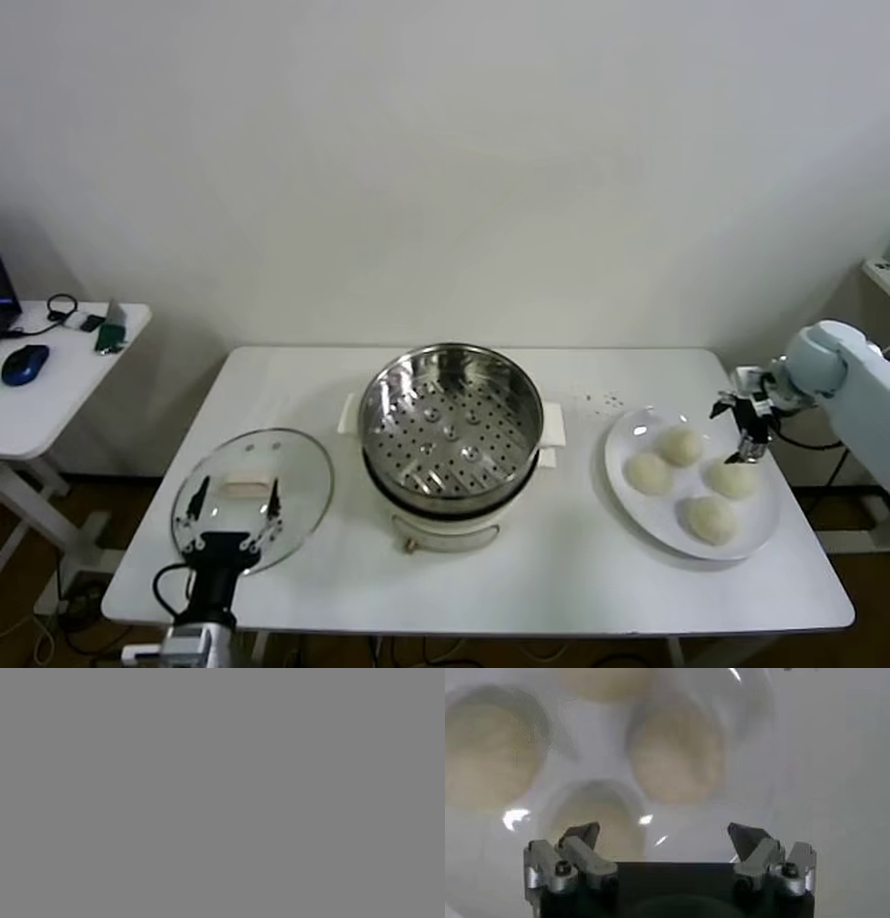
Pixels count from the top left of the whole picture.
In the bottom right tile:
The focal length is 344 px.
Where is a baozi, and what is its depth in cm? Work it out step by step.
Position in the image: (671, 751)
Edges: (662, 703), (691, 804)
Apparent size = √((691 - 662)² + (804 - 703)²) = 105 px
True size ≈ 9.4 cm
Distance from the camera = focal length × true size / apparent size = 344 × 9.4 / 105 = 30.8 cm
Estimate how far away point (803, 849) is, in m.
0.171
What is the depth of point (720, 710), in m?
0.311
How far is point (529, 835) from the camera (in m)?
0.282
